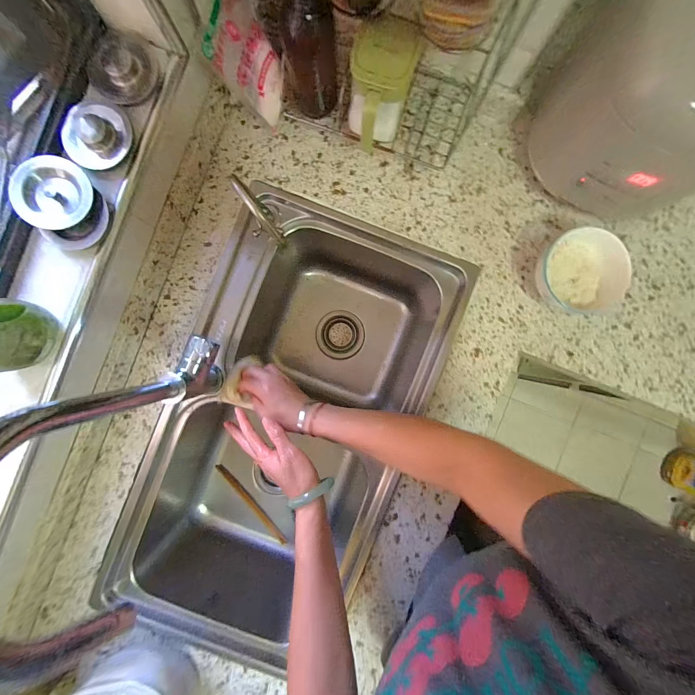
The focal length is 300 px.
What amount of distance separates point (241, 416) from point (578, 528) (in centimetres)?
38.2

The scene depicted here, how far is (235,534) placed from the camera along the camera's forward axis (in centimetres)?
67.4

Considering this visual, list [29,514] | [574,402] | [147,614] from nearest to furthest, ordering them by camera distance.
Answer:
[29,514], [147,614], [574,402]

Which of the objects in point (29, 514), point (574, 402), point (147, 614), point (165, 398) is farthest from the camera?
point (574, 402)

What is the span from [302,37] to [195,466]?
2.452 feet

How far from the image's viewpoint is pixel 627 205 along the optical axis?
417 mm

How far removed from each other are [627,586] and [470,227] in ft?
1.533

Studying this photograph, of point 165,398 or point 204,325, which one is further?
point 204,325

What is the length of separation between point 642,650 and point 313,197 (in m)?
0.564

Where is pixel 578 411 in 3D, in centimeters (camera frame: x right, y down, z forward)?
(97.8, 27.3, 127.0)

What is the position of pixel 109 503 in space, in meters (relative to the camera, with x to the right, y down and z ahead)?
(-0.386, 0.253, 0.486)

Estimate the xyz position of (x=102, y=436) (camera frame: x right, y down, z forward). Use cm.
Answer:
(-39.4, 14.4, 48.2)

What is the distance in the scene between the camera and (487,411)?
495 millimetres

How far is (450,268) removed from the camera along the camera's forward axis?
1.616 ft

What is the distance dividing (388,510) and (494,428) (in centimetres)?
95.5

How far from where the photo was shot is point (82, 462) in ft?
1.512

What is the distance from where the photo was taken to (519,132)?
19.19 inches

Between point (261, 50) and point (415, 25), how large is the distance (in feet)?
0.663

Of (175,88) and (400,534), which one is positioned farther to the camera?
(400,534)

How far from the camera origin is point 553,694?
0.170 m

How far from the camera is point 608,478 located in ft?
4.187

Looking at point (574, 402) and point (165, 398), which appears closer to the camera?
point (165, 398)

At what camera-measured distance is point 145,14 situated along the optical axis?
33.6cm
